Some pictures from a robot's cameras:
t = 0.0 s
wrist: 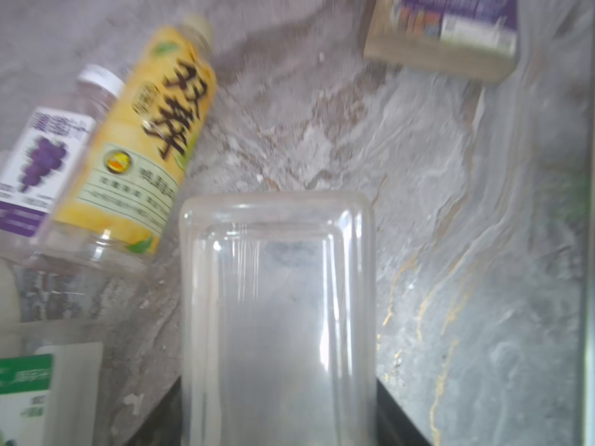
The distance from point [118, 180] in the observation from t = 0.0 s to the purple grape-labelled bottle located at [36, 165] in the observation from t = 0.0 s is 9 cm.
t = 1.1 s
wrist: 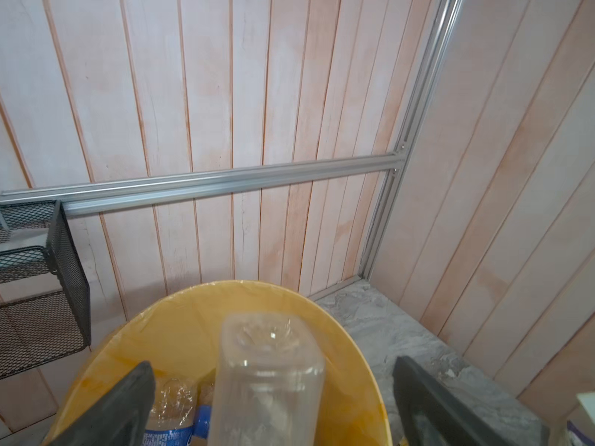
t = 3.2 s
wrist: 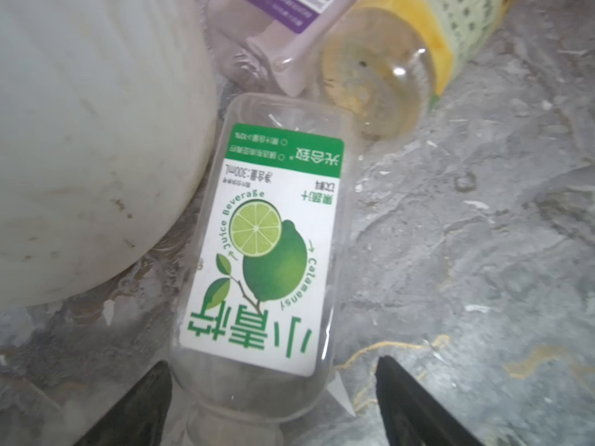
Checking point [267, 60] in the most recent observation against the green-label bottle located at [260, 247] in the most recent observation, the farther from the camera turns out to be point [267, 60] in the most recent observation.
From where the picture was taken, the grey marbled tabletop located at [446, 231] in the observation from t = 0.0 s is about 21 cm away.
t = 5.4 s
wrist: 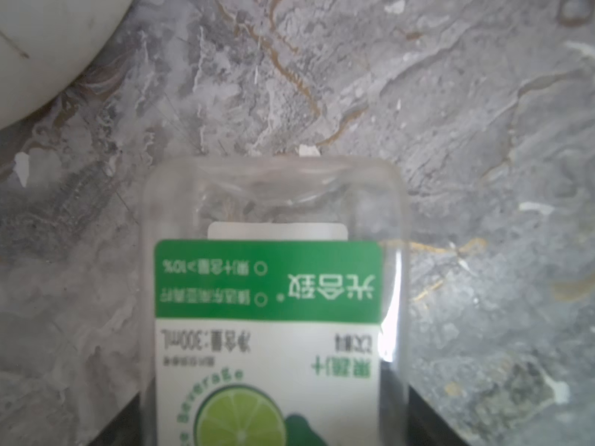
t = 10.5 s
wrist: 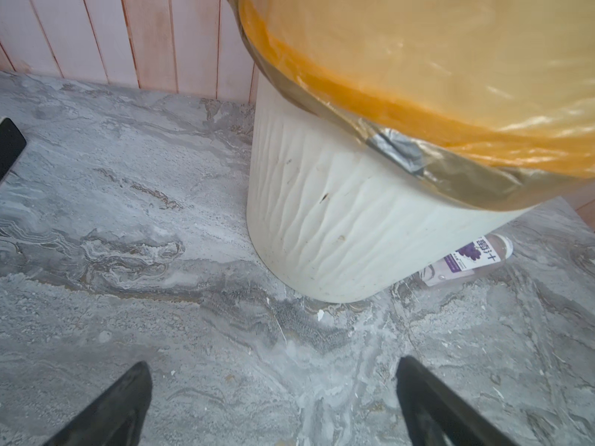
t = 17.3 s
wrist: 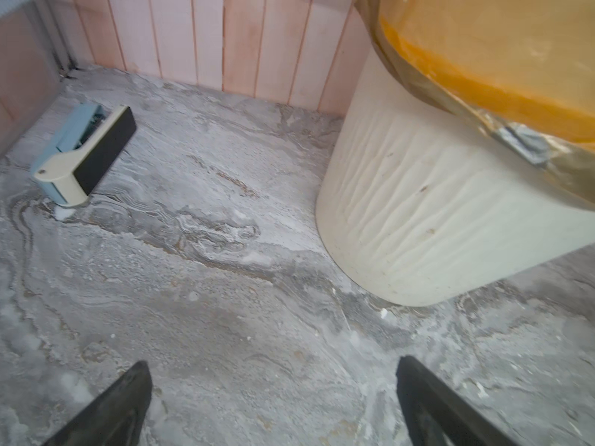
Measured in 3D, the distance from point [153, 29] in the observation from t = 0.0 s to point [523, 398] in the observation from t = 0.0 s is 45 cm.
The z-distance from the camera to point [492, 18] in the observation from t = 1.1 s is 55 cm.
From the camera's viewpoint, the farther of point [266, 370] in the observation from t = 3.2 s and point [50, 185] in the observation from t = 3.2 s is point [266, 370] in the observation from t = 3.2 s.
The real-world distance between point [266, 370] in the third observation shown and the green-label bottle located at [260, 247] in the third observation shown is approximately 4 cm.
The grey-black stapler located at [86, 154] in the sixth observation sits 26 cm from the camera.
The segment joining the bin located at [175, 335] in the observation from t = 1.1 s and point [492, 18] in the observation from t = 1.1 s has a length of 79 cm.
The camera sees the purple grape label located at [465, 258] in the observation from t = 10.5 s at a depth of 35 cm.
